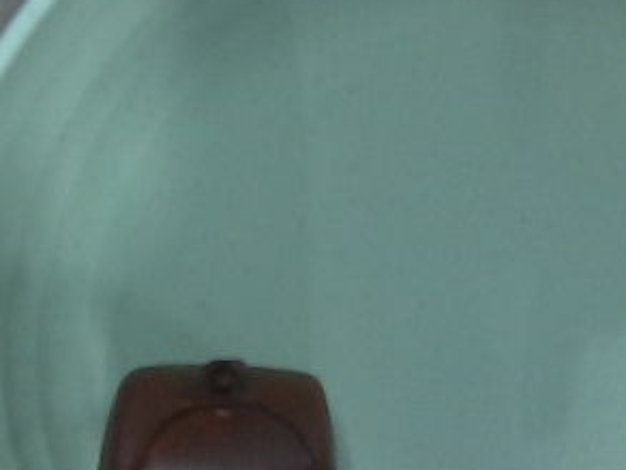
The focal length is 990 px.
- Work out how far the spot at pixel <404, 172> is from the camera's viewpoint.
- The spot at pixel <404, 172> is at a depth of 0.17 meters.
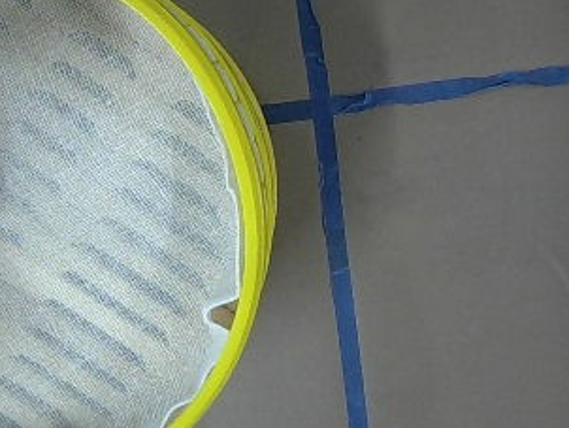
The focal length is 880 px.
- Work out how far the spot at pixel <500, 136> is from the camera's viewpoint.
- The spot at pixel <500, 136> is at a depth of 0.43 meters.
